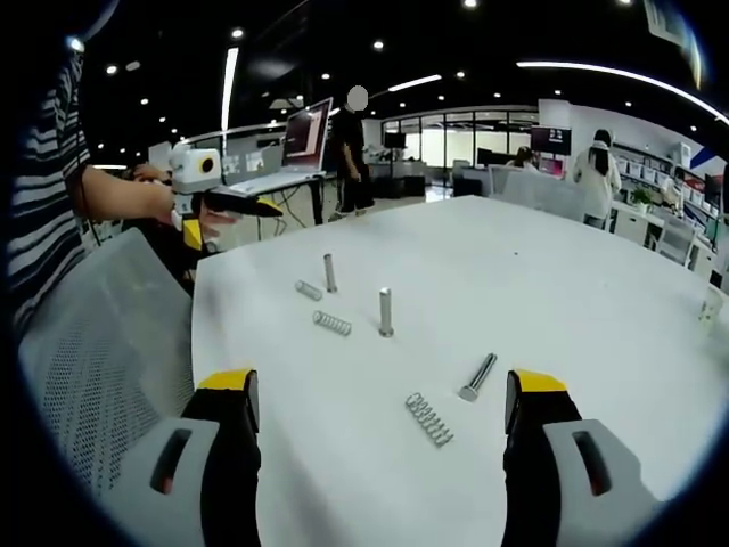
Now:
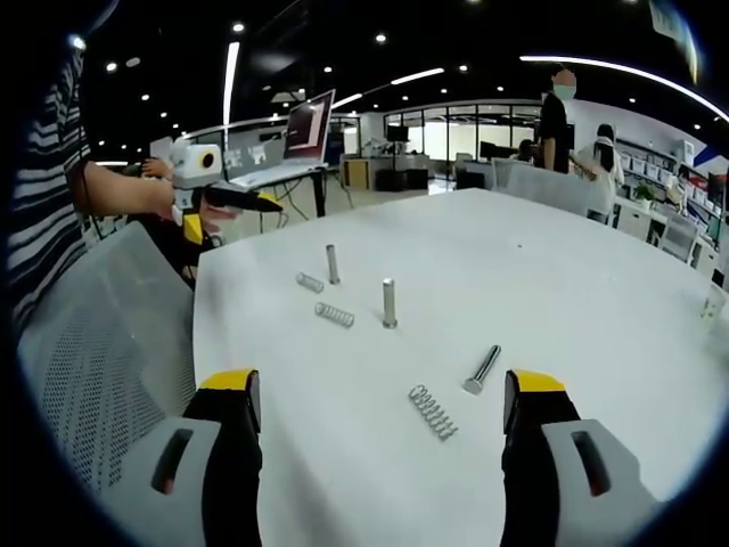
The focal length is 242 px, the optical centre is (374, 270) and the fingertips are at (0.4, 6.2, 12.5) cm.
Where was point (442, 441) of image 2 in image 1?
[438, 448]
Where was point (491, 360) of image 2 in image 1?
[487, 367]
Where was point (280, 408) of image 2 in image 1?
[279, 414]
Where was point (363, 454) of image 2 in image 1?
[362, 460]
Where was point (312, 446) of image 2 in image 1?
[311, 452]
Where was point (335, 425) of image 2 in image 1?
[333, 432]
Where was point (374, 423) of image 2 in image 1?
[371, 430]
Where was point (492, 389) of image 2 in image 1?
[488, 396]
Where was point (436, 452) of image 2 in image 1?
[433, 459]
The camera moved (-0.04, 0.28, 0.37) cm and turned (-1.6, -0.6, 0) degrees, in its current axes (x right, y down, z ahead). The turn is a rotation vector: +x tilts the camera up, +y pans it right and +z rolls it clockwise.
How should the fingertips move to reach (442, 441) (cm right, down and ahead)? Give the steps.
Match in image 1: (438, 448)
Lens distortion: too large to triangulate
Depth ≈ 14.2 cm
Right of the camera ≈ 5.1 cm
Down from the camera ≈ 12.8 cm
From the fingertips = (right, down, depth) − fingertips = (5.1, 12.8, 14.2) − (0.4, 6.2, 12.5) = (4.7, 6.6, 1.7) cm
If I closed now, would that point be between the fingertips? no
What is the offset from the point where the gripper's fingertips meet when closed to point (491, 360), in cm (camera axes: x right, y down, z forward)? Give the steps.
Match in image 1: (487, 367)
Lens distortion: too large to triangulate
Depth ≈ 20.1 cm
Right of the camera ≈ 11.2 cm
Down from the camera ≈ 8.6 cm
From the fingertips = (right, down, depth) − fingertips = (11.2, 8.6, 20.1) − (0.4, 6.2, 12.5) = (10.8, 2.4, 7.6) cm
If I closed now, would that point be between the fingertips? no
